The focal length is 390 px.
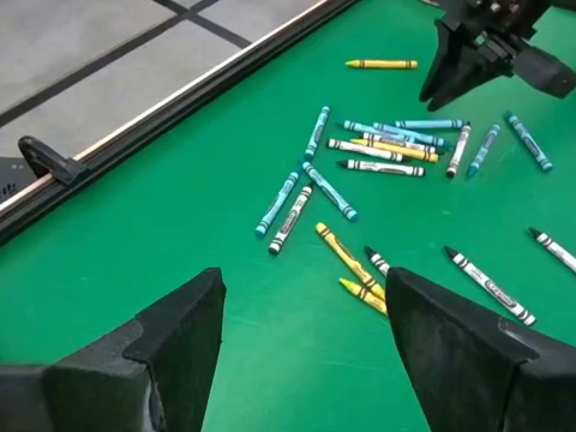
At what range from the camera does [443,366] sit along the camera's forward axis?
7.8 centimetres

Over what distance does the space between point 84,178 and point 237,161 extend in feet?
0.477

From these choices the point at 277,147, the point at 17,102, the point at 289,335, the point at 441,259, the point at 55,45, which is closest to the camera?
the point at 289,335

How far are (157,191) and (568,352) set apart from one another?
34.6cm

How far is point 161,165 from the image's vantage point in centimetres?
38.0

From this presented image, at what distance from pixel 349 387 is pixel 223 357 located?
95 mm

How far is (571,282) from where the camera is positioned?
1.157 feet

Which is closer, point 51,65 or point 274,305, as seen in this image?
point 274,305

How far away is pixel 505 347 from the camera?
64 millimetres

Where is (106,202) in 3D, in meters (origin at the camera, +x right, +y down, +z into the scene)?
(-0.168, -0.013, 0.350)

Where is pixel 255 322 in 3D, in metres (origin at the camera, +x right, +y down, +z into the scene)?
(-0.026, 0.083, 0.304)

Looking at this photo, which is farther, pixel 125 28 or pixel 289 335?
pixel 125 28

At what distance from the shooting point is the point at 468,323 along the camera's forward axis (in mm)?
73

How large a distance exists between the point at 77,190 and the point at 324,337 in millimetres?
259

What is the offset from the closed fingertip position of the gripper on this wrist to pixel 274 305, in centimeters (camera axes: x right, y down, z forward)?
(-1.6, 5.2, 20.3)

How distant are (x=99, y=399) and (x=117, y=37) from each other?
1.817 metres

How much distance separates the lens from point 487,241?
36.9 cm

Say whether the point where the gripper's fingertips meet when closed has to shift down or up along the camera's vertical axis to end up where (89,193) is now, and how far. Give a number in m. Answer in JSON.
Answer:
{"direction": "up", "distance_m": 0.041}

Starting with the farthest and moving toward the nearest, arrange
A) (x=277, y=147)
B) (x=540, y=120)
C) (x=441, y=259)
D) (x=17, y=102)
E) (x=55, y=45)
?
(x=55, y=45)
(x=17, y=102)
(x=540, y=120)
(x=277, y=147)
(x=441, y=259)

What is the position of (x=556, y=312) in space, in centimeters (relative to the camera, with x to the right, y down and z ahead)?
(22.5, 8.1, 33.4)

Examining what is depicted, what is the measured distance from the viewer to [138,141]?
1.263 ft

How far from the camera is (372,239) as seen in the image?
14.09 inches

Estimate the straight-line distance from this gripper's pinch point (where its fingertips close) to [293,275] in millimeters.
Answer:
221

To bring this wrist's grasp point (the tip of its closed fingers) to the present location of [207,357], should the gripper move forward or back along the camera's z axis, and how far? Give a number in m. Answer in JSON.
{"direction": "back", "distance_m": 0.023}

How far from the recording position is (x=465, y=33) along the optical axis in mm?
384

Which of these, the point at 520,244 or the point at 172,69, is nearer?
the point at 520,244

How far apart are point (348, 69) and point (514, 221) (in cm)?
26.0
